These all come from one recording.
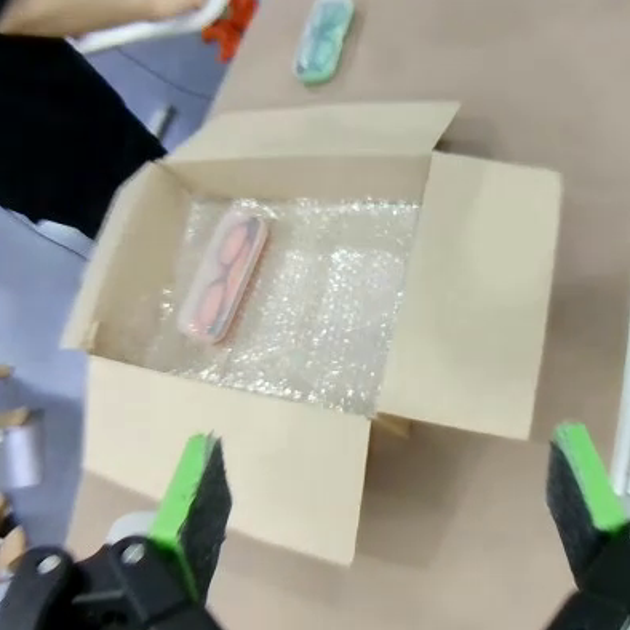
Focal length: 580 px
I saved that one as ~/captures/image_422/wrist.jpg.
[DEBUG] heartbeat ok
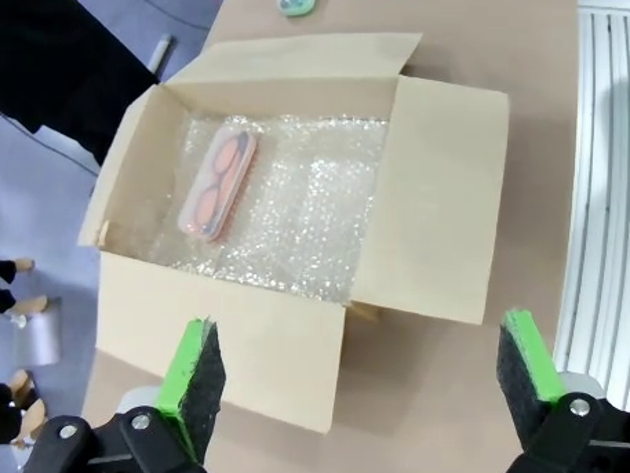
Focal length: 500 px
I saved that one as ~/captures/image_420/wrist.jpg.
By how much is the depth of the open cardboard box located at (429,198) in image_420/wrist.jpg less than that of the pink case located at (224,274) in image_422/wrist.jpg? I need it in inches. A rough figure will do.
7in
